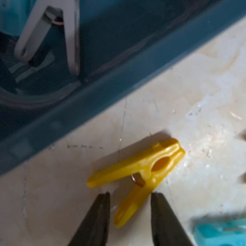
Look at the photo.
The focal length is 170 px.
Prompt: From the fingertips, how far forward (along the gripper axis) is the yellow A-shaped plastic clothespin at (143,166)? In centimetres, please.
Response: 0.7 cm

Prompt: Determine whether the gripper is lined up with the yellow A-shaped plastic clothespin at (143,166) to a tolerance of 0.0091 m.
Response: No

